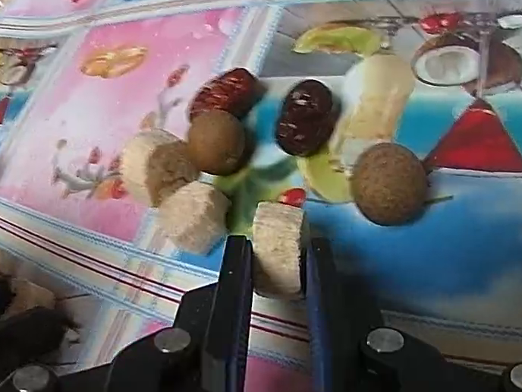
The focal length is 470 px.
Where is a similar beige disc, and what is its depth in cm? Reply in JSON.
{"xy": [194, 216], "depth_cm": 14.4}
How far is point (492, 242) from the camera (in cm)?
11.7
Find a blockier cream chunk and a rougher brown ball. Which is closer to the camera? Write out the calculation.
Blockier cream chunk: pixel (156, 166), depth ~ 15.2 cm
Rougher brown ball: pixel (390, 185), depth ~ 12.2 cm
Comparison: 12.2 < 15.2
Answer: rougher brown ball
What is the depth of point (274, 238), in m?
0.121
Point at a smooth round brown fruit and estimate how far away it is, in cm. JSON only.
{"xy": [217, 141], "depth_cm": 15.8}
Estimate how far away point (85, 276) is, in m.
0.163
